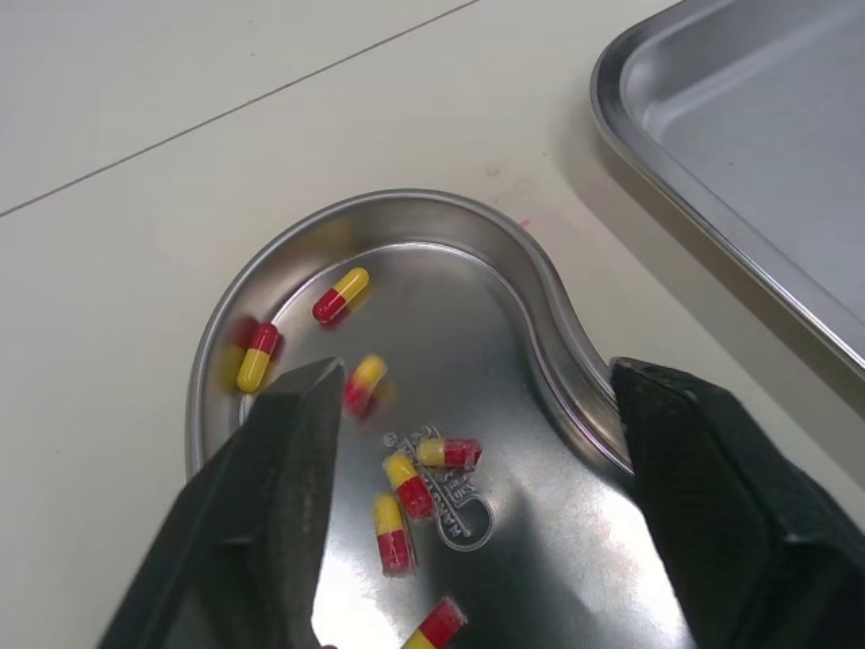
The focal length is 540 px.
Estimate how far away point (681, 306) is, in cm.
17.4
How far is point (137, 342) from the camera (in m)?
0.18
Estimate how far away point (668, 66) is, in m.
0.21
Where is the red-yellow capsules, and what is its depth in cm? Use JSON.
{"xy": [339, 296], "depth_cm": 17.5}
